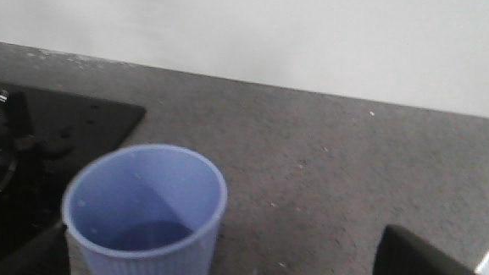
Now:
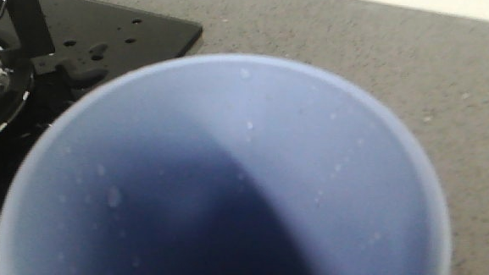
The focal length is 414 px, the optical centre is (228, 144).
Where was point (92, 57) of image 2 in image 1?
[62, 136]
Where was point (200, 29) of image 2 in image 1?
[143, 110]
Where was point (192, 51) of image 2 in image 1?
[139, 126]
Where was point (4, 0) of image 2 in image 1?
[1, 102]
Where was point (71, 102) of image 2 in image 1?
[49, 170]
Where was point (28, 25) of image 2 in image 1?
[16, 117]
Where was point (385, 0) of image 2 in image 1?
[278, 83]
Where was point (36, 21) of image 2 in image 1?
[22, 113]
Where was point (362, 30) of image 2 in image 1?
[261, 107]
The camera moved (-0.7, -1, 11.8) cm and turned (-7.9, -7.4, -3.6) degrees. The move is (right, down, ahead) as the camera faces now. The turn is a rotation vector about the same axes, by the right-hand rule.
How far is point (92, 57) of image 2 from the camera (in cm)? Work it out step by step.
Match in image 1: (62, 136)
Lens distortion: small
Without the rotation = (62, 136) rotated by (7.9, 7.4, 3.6) degrees = (122, 71)
Disparity in x = 122 − 92 = 30 px
Pixels from centre = 122 − 228 = -106 px
Depth = (focal length × move right − pixels from centre × move ahead) ÷ disparity = (414 × (-0.7) − (-106) × 11.8) ÷ 30 = (-289.8 − (-1250.8)) ÷ 30 = 961 ÷ 30 = 32.0 cm
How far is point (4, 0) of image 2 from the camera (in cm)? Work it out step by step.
Match in image 1: (1, 102)
Lens distortion: small
Without the rotation = (1, 102) rotated by (7.9, 7.4, 3.6) degrees = (66, 35)
Disparity in x = 66 − 4 = 62 px
Pixels from centre = 66 − 228 = -162 px
Depth = (focal length × move right − pixels from centre × move ahead) ÷ disparity = (414 × (-0.7) − (-162) × 11.8) ÷ 62 = (-289.8 − (-1911.6)) ÷ 62 = 1621.8 ÷ 62 = 26.2 cm
